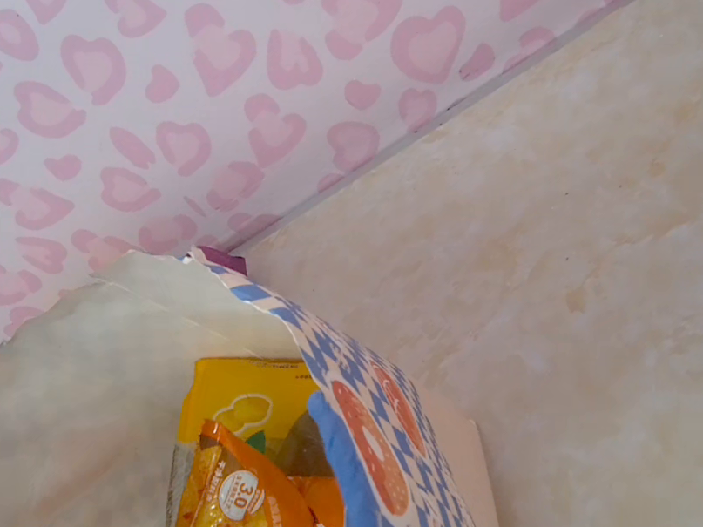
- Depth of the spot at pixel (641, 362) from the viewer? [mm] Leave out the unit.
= 392
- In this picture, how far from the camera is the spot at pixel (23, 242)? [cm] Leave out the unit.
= 67.7
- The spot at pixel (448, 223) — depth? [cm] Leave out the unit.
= 54.2
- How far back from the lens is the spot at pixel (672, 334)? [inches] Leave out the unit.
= 15.4
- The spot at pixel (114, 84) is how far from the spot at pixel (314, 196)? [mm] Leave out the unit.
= 238
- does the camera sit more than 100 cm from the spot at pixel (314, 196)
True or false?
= False.
